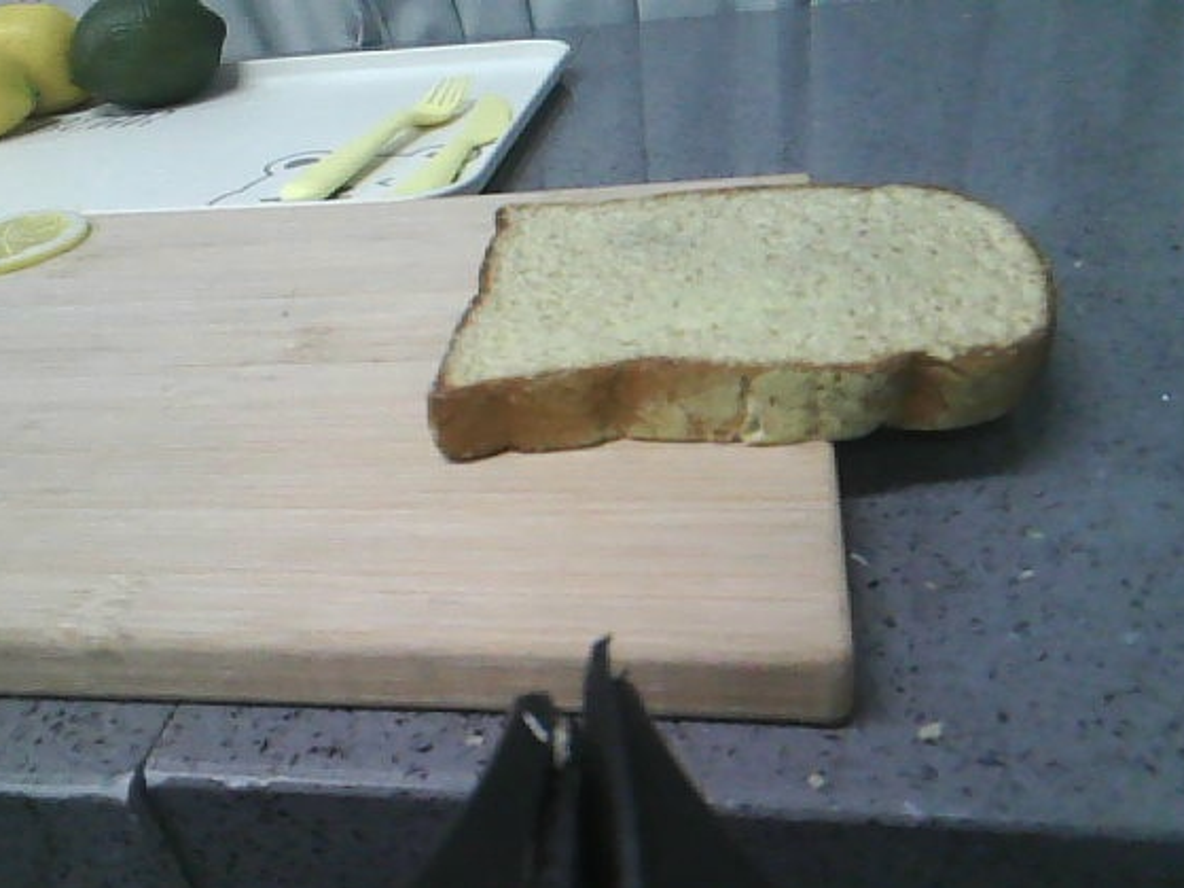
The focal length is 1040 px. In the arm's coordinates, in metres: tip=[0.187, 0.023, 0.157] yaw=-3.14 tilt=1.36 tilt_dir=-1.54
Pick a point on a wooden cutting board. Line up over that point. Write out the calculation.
Wooden cutting board: pixel (172, 486)
Spot straight below the gripper: below the image
Gap right in the image: about -0.098 m
Gap up in the image: about 0.122 m
Image right, in the arm's axes = (cos(yaw), sin(yaw)) = (cos(-3.14), sin(-3.14)) = (-1.000, -0.002)
Image up, in the arm's axes = (-sin(yaw), cos(yaw)) = (0.002, -1.000)
Move = gap right * image right + gap up * image up = -0.098 * (-1.000, -0.002) + 0.122 * (0.002, -1.000) = (0.098, -0.122) m
Target = tip + move = (0.187, 0.023) + (0.098, -0.122) = (0.285, -0.099) m
Length of the move = sqrt(0.098^2 + (-0.122)^2) = 0.156 m
Already lined up (within 0.02 m)? 0.156 >= 0.02, so no
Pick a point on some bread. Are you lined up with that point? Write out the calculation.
Bread: pixel (780, 312)
Spot straight below the gripper: below the image
Gap right in the image: about 0.046 m
Gap up in the image: about 0.146 m
Image right, in the arm's axes = (cos(yaw), sin(yaw)) = (cos(-3.14), sin(-3.14)) = (-1.000, -0.002)
Image up, in the arm's axes = (-sin(yaw), cos(yaw)) = (0.002, -1.000)
Move = gap right * image right + gap up * image up = 0.046 * (-1.000, -0.002) + 0.146 * (0.002, -1.000) = (-0.046, -0.146) m
Target = tip + move = (0.187, 0.023) + (-0.046, -0.146) = (0.141, -0.123) m
Length of the move = sqrt((-0.046)^2 + (-0.146)^2) = 0.153 m
Lined up (within 0.02 m)? 0.153 >= 0.02, so no
